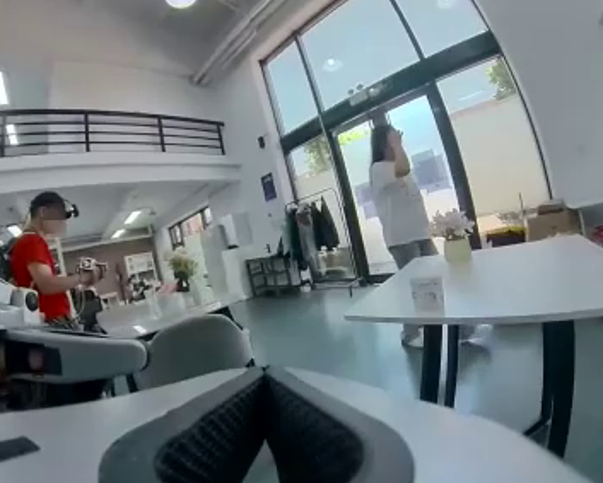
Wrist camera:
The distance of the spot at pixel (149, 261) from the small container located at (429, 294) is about 591 cm.
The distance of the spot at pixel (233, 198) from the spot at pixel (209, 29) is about 374 cm.
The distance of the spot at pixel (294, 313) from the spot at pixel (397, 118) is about 300 cm.
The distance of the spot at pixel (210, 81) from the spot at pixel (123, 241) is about 416 cm.
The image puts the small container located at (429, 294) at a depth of 56 cm.
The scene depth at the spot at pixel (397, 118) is 332 cm.
